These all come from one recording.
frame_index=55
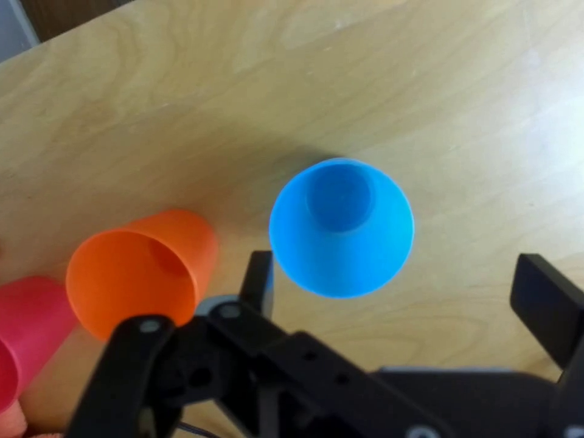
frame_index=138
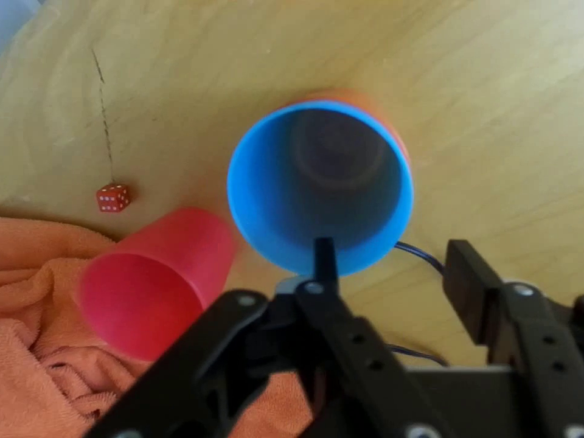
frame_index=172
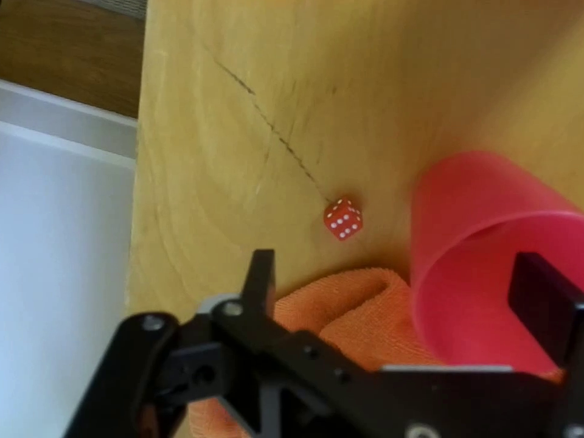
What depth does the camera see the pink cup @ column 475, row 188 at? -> Depth: 17.2 cm.
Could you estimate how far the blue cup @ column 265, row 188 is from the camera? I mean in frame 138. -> That's 22.2 cm.
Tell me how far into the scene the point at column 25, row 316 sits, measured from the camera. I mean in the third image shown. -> It's roughly 55.0 cm from the lens.
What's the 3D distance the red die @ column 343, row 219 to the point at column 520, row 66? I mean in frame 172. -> Just about 10.7 cm.
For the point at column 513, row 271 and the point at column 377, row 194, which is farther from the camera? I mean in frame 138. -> The point at column 513, row 271, it's more distant.
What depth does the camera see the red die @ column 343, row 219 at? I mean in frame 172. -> Roughly 22.7 cm from the viewpoint.
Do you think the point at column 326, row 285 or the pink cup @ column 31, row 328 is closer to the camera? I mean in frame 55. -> The point at column 326, row 285, by the look of it.
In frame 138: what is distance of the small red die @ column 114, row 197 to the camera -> 30.8 cm.
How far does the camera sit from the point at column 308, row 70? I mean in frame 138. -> Approximately 26.1 cm.
